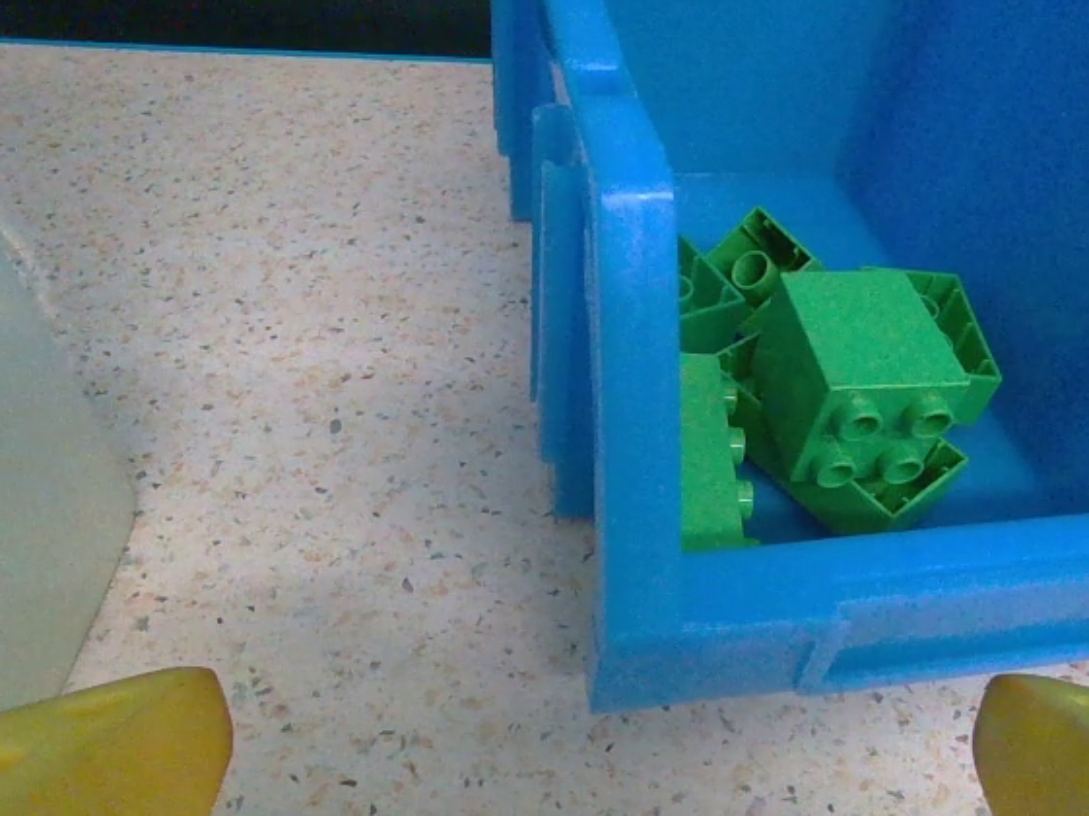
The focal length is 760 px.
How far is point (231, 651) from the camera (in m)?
0.169
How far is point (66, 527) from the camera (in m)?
0.161
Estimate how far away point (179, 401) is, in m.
0.217
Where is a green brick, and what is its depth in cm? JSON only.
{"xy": [862, 381], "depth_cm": 15.6}
